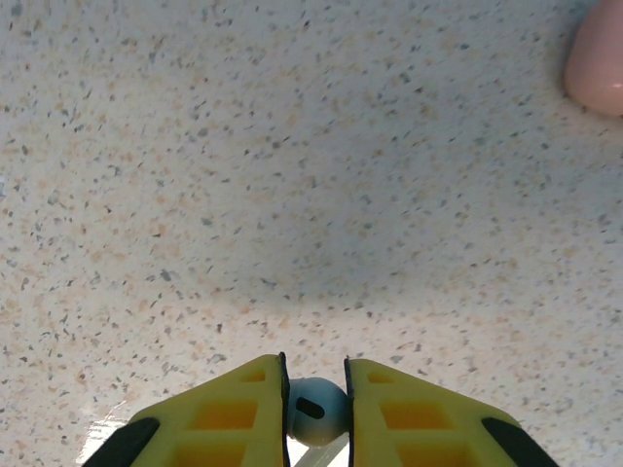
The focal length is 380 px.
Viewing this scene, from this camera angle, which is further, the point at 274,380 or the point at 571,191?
the point at 571,191

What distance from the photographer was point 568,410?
0.513ft

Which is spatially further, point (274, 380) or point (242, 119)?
point (242, 119)

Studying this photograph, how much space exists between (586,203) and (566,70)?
0.180ft

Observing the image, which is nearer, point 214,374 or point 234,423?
point 234,423

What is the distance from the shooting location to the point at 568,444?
156 millimetres

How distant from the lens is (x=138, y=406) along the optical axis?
0.15 metres

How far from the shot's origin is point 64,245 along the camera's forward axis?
5.80 inches

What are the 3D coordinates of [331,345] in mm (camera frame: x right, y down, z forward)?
(7, 43, 152)

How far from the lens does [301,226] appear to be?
0.15m

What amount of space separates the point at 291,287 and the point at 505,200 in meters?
0.09

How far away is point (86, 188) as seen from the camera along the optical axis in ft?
0.48

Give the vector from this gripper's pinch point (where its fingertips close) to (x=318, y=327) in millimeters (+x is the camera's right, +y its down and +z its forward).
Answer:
(1, 1, 59)

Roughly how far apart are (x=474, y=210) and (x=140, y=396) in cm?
15.2

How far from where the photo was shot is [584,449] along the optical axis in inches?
6.16

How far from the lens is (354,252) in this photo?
0.15 metres

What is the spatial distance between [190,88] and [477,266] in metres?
0.14

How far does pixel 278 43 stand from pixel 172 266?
0.322 ft

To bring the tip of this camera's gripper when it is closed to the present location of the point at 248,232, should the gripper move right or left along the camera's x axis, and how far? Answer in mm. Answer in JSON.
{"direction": "left", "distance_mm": 27}

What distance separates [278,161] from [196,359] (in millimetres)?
85

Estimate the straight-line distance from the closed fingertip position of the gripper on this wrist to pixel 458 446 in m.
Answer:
0.04

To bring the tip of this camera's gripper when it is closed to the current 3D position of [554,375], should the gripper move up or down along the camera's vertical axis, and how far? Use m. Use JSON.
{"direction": "down", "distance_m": 0.022}

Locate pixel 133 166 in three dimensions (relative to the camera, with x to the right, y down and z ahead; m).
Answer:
(-0.070, -0.028, 0.149)

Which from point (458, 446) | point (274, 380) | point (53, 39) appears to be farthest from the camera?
point (53, 39)

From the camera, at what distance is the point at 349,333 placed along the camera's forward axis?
152 millimetres

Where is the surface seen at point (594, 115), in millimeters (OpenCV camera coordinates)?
(117, -51, 157)

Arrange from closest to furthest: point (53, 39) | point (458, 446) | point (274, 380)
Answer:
point (458, 446)
point (274, 380)
point (53, 39)
